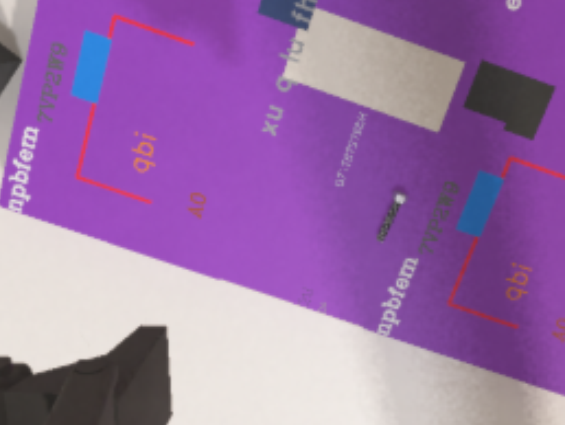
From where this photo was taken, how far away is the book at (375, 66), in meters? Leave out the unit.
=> 0.234
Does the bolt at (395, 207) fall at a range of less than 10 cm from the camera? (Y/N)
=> N
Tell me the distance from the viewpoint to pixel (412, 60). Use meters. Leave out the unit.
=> 0.231
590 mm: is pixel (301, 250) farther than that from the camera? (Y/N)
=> N
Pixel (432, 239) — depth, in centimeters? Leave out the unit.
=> 24.7
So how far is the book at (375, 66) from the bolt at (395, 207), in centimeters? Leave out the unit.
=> 4.7
